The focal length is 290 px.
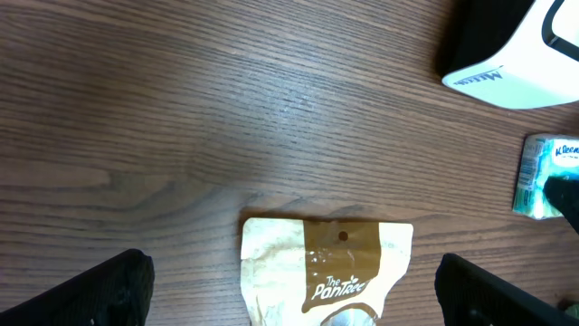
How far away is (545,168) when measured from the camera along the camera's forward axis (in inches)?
10.26

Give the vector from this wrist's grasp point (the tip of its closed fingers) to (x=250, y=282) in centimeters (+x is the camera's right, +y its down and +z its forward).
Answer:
(-2.5, 4.4, 9.7)

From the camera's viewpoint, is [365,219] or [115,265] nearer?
[115,265]

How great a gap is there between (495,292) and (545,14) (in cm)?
17.2

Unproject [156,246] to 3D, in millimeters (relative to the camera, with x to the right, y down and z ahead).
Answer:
(-94, 58, 206)

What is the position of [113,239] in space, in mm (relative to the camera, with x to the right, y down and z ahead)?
(-120, 51, 197)

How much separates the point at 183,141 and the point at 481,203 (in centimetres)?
26.9

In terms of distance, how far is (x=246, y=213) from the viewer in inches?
8.55

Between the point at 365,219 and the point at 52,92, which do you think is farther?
the point at 365,219

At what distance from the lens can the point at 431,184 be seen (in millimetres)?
254

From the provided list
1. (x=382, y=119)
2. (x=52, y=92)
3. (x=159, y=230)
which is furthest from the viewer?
(x=382, y=119)

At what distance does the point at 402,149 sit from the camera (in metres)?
0.239

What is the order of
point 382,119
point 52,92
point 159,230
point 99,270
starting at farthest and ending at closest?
point 382,119 → point 159,230 → point 52,92 → point 99,270

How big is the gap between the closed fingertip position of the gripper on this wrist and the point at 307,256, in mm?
113

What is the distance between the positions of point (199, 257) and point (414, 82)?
0.211 meters

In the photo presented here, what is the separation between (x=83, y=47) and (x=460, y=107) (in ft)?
0.893

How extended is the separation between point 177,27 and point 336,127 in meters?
0.125

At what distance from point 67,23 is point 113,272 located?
0.158m

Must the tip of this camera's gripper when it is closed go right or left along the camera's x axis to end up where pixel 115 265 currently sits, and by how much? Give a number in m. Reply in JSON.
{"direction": "left", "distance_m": 0.047}

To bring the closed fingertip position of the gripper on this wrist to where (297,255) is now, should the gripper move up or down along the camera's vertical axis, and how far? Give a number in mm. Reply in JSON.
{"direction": "down", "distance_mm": 29}

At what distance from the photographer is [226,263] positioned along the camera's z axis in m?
0.223

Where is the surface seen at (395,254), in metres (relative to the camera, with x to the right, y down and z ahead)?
(0.087, 0.075, 0.243)

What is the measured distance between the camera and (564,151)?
25.7cm

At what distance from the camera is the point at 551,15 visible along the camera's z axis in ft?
0.529

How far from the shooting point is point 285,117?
208 millimetres

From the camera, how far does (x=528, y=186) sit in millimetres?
272
